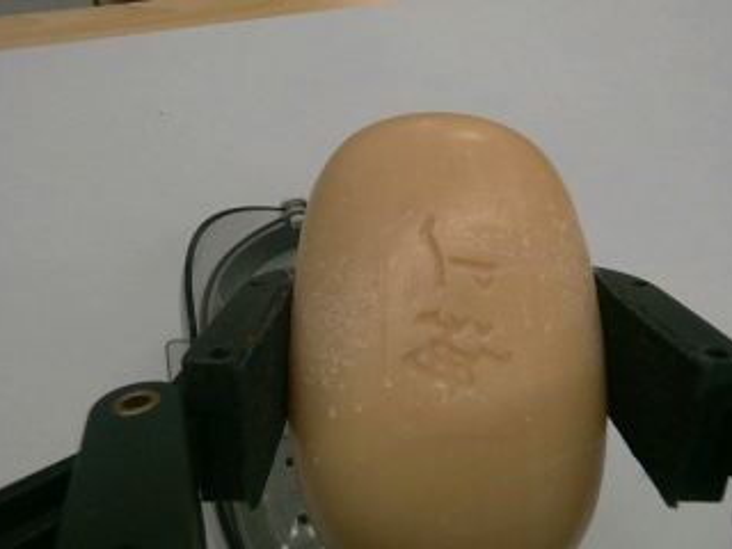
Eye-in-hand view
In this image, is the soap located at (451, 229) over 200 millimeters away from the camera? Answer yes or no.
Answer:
No
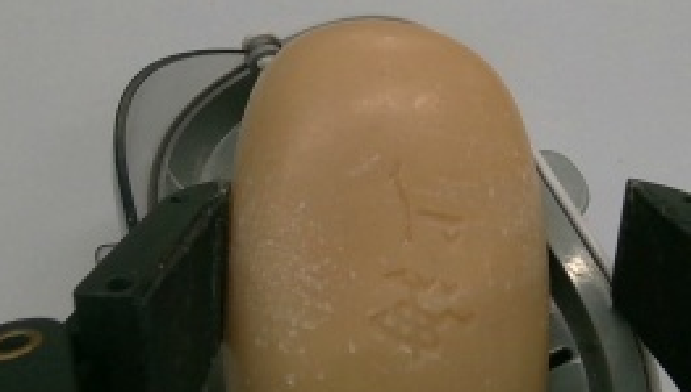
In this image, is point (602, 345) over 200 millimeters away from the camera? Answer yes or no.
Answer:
No
